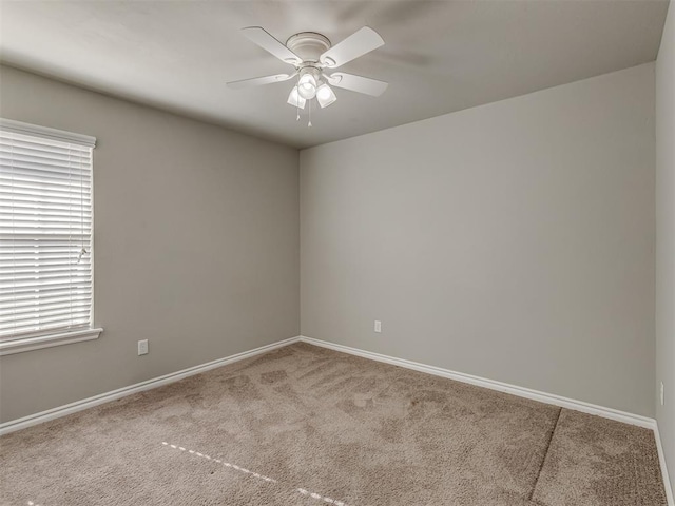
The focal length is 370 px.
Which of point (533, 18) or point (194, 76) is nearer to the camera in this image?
point (533, 18)

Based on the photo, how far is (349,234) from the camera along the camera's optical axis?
4070 mm

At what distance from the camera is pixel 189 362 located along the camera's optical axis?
11.3 ft

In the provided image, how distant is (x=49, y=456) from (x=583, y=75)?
418cm

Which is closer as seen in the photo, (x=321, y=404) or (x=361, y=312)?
(x=321, y=404)

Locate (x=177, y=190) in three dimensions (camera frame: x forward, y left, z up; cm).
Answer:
(333, 144, 57)

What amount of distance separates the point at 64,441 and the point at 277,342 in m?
2.23

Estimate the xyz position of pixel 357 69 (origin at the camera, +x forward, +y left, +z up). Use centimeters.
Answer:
(246, -13, 122)

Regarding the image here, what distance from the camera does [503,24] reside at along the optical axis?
1.95 metres

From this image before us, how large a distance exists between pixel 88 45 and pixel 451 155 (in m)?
2.75

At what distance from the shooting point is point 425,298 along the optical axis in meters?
3.51

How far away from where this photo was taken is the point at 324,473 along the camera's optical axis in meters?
2.01

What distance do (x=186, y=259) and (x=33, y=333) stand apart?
48.2 inches

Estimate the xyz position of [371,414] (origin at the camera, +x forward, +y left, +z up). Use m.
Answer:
(2.68, -0.25, -1.17)

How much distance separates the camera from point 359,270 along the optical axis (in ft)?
13.1

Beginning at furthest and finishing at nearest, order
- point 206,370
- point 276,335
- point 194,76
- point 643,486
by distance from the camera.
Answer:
point 276,335
point 206,370
point 194,76
point 643,486

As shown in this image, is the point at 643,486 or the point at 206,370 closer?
the point at 643,486

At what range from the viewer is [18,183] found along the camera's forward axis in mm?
2449

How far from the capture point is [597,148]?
258cm

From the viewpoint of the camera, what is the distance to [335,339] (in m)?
4.24

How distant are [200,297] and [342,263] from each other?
5.01 ft

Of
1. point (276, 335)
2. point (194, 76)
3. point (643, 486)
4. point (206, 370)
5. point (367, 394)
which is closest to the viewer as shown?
point (643, 486)

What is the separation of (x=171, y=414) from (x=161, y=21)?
98.9 inches
